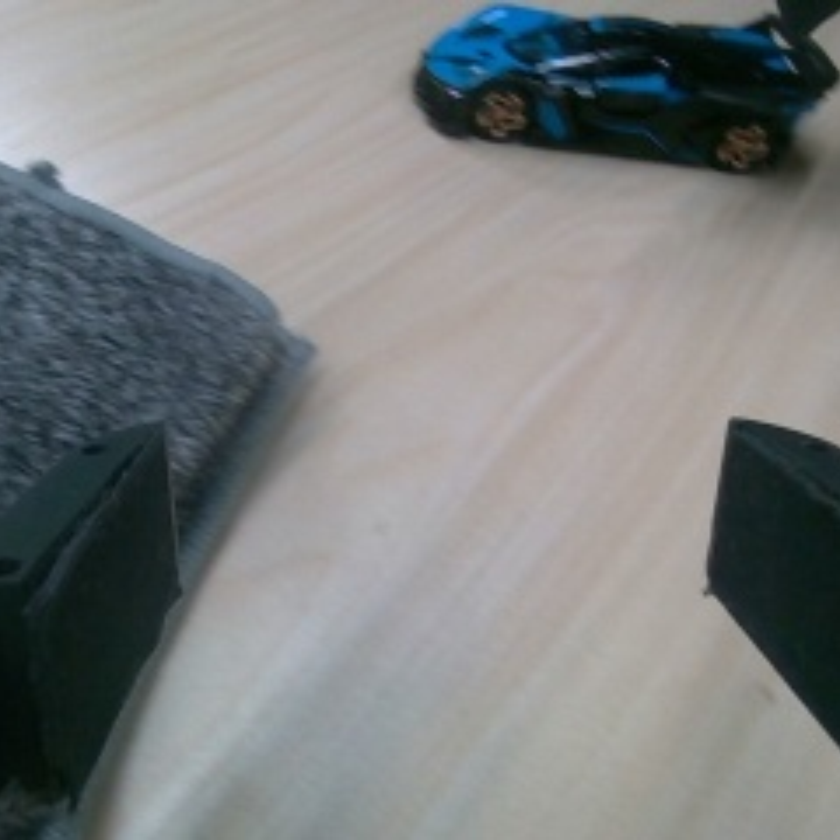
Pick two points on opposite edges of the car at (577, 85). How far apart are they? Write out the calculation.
True span ≈ 14.3 cm
Endpoints: (418, 77), (820, 98)
Apparent span = √((820 - 418)² + (98 - 77)²) = 403 px
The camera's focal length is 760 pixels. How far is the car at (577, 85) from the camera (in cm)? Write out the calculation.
Depth = focal length · true span / apparent span = 760 · 14.3 / 403 = 27.0 cm
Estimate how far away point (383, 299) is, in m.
0.225
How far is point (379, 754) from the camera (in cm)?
14.3
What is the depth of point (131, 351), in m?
0.168
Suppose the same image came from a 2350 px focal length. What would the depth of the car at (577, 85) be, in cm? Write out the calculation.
Depth = focal length · true span / apparent span = 2350 · 14.3 / 403 = 83.4 cm
